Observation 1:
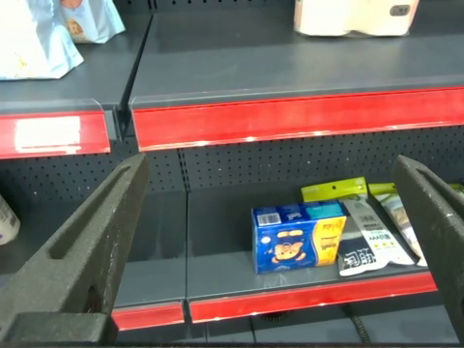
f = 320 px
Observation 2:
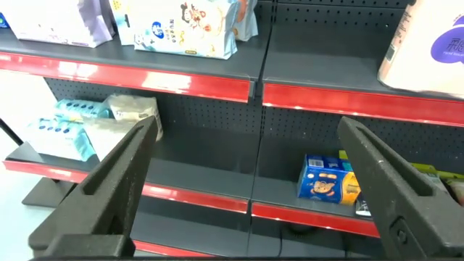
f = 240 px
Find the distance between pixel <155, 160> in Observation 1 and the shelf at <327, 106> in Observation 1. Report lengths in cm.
50.4

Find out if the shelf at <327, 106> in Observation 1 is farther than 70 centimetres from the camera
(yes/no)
no

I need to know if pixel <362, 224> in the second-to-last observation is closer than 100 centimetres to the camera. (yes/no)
yes

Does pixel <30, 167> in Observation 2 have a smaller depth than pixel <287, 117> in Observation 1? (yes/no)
no

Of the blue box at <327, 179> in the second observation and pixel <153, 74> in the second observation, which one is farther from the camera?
blue box at <327, 179> in the second observation

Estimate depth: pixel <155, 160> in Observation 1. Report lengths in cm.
73.1

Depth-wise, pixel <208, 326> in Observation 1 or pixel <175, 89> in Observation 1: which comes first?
pixel <175, 89> in Observation 1

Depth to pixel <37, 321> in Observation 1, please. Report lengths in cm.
6.3

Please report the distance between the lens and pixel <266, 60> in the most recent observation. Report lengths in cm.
47.3

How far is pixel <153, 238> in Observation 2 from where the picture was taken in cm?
102.9

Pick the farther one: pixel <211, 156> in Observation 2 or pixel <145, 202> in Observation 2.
pixel <145, 202> in Observation 2

